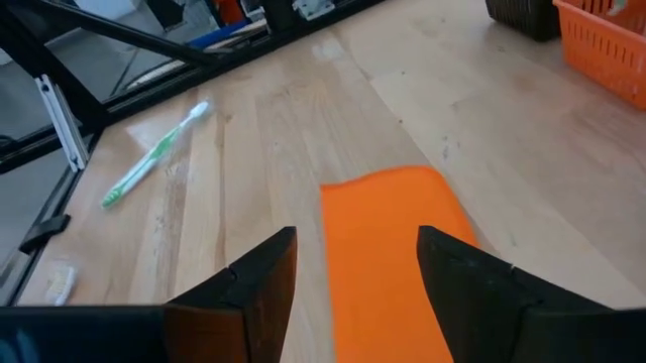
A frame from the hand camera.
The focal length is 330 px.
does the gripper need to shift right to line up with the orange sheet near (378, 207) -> Yes.
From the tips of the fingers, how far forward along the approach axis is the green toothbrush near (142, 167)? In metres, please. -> 0.291 metres.
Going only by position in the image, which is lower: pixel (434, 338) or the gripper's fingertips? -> Pixel (434, 338).
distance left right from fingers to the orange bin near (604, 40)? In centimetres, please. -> 18.8 centimetres to the right.
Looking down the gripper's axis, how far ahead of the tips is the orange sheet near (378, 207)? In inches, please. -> 5.2 inches.
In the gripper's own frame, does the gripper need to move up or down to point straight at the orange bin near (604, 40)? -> Up.
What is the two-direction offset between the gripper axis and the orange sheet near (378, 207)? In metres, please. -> 0.030 metres to the right, 0.050 metres down.
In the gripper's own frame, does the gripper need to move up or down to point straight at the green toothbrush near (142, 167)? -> Down.
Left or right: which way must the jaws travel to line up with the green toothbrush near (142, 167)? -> Left.
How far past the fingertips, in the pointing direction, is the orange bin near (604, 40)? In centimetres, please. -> 15.6 centimetres.
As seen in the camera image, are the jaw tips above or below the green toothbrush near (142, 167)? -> Below.
